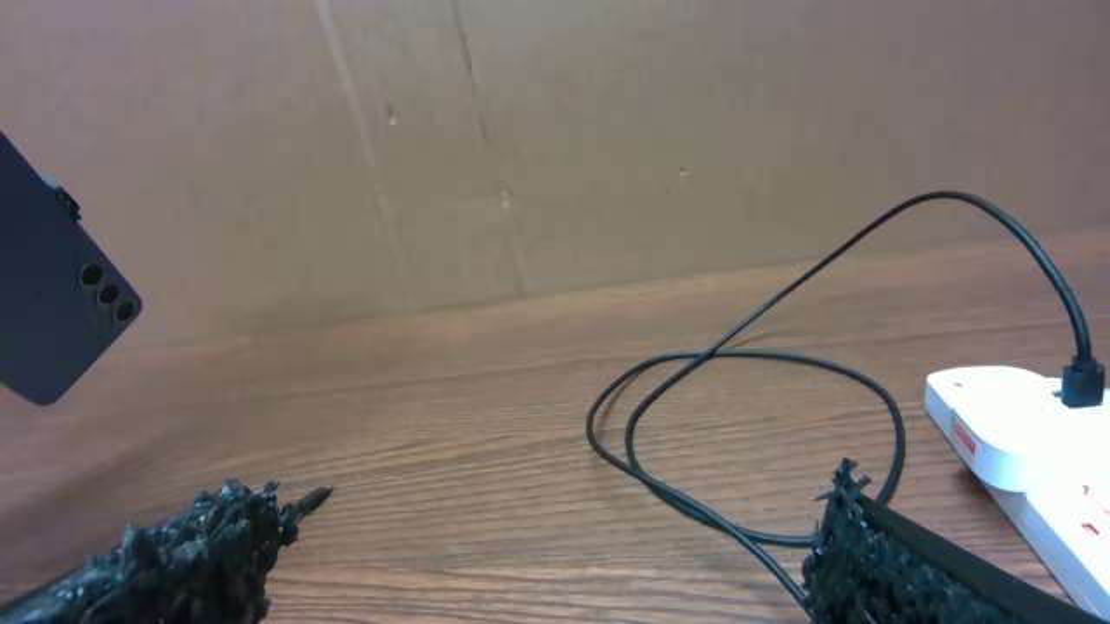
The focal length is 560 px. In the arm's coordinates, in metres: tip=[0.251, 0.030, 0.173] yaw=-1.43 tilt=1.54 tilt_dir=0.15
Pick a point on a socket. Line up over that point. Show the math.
Socket: pixel (1024, 435)
Going straight down, the gripper lands: below the picture
Gap right in the picture ≈ 0.195 m
Gap up in the picture ≈ 0.138 m
Picture right, in the arm's axes = (cos(yaw), sin(yaw)) = (cos(-1.43), sin(-1.43)) = (0.140, -0.990)
Picture up, in the arm's axes = (-sin(yaw), cos(yaw)) = (0.990, 0.140)
Move = gap right × picture right + gap up × picture up = 0.195 × (0.140, -0.990) + 0.138 × (0.990, 0.140) = (0.164, -0.174) m
New position = tip + move = (0.251, 0.030) + (0.164, -0.174) = (0.415, -0.144) m
Distance to move = √(0.164² + (-0.174)²) = 0.239 m
Lined up before moving (within 0.02 m)? 0.239 ≥ 0.02, so no
